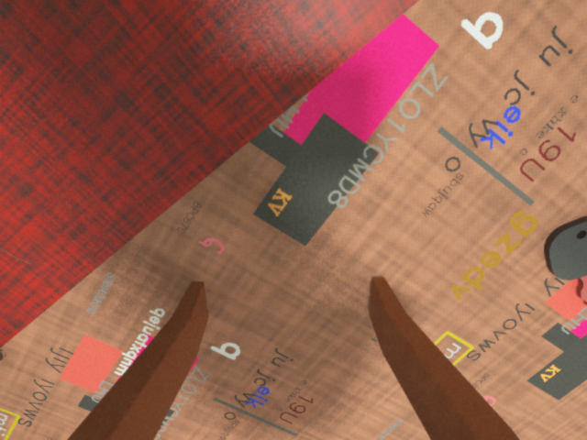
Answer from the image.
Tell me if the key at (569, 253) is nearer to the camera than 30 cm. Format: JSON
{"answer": true}
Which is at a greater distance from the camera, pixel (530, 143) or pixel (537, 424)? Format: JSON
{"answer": "pixel (537, 424)"}
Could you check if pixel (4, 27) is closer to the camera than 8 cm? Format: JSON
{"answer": false}
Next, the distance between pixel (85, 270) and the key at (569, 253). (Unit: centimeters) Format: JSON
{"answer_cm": 20.3}
